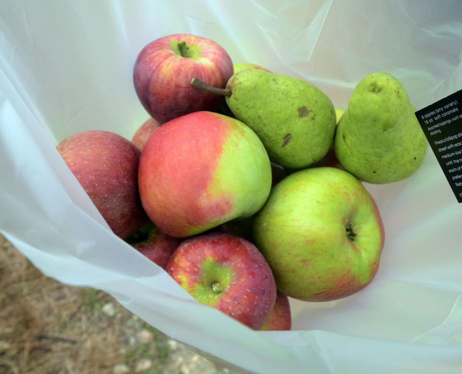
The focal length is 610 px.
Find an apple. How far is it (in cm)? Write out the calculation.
Position in the image: (202, 174)
Endpoints: (140, 196), (265, 151)
Size in pixels = √((265 − 140)² + (196 − 151)²) = 133 px
Physical size ≈ 7.7 cm
Depth = focal length × physical size / size in pixels = 610 × 7.7 / 133 = 35.3 cm
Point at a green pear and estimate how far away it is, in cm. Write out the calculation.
Position in the image: (282, 115)
Endpoints: (194, 79), (329, 145)
Size in pixels = √((329 − 194)² + (145 − 79)²) = 150 px
Physical size ≈ 9.5 cm
Depth = focal length × physical size / size in pixels = 610 × 9.5 / 150 = 38.6 cm
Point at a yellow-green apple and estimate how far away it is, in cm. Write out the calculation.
Position in the image: (320, 234)
Endpoints: (305, 169), (333, 299)
Size in pixels = √((333 − 305)² + (299 − 169)²) = 133 px
Physical size ≈ 8.2 cm
Depth = focal length × physical size / size in pixels = 610 × 8.2 / 133 = 37.6 cm
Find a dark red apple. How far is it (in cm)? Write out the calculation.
Position in the image: (226, 276)
Endpoints: (178, 247), (273, 306)
Size in pixels = √((273 − 178)² + (306 − 247)²) = 112 px
Physical size ≈ 6.4 cm
Depth = focal length × physical size / size in pixels = 610 × 6.4 / 112 = 34.9 cm
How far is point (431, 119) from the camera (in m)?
0.367
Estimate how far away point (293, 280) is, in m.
0.380
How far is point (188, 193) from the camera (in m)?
0.348
